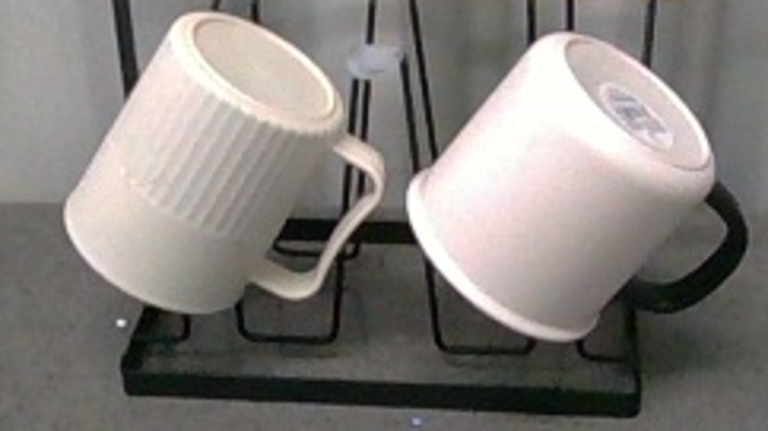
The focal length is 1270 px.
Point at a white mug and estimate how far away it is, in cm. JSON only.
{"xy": [226, 128], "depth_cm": 46.3}
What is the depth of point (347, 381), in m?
0.54
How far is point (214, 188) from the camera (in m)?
0.47
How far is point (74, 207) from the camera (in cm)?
50.7
